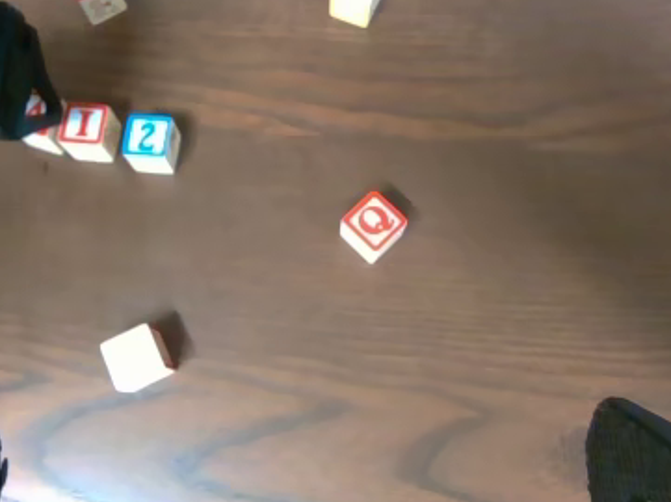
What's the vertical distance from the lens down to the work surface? 38.9 cm.
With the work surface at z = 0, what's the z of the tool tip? 28.8 cm.
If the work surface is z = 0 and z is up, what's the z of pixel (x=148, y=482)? 0.0 cm.
